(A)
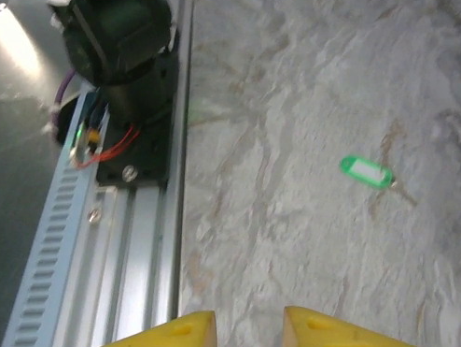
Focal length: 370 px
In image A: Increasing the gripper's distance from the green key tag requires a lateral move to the left.
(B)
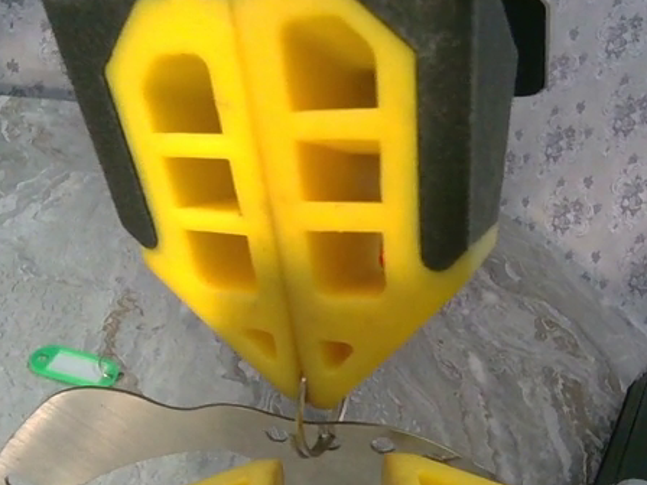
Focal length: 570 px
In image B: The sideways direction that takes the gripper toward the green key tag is left.
